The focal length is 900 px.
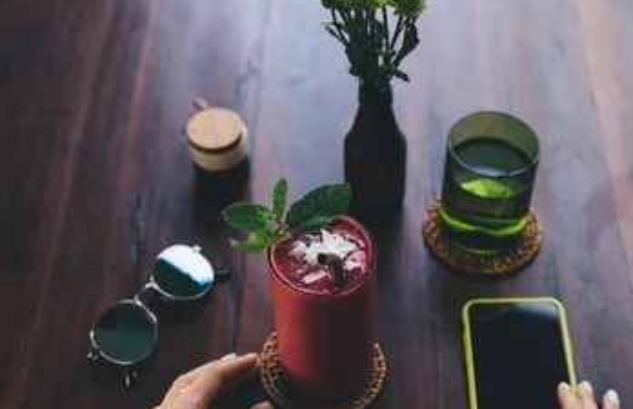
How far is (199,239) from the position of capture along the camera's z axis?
1160mm

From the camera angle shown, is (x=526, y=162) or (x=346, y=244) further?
(x=526, y=162)

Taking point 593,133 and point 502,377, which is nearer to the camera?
point 502,377

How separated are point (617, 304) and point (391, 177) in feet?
1.04

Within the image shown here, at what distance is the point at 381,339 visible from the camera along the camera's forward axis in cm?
107

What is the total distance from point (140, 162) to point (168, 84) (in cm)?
15

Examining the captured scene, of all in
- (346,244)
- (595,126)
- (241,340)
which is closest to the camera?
(346,244)

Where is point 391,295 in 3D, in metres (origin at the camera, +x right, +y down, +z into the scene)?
(0.09, 0.11, 1.10)

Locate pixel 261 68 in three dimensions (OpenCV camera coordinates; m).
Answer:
(-0.08, -0.20, 1.34)

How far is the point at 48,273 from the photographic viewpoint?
45.0 inches

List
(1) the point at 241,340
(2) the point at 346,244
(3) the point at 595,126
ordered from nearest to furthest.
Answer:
(2) the point at 346,244
(1) the point at 241,340
(3) the point at 595,126

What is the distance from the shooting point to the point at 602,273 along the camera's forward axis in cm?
111

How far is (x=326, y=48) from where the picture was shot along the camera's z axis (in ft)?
4.48

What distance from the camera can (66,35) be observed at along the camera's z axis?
1.41 m

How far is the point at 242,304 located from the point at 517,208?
13.8 inches

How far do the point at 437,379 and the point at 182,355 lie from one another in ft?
0.98

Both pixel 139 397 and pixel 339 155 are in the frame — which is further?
pixel 339 155

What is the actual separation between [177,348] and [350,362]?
23 centimetres

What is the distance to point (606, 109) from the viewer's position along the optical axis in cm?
128

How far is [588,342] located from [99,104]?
0.75 m

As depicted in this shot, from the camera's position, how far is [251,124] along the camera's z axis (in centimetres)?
127

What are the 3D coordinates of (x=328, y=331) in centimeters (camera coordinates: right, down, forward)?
(1, 13, 90)

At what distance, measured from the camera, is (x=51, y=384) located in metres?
1.05
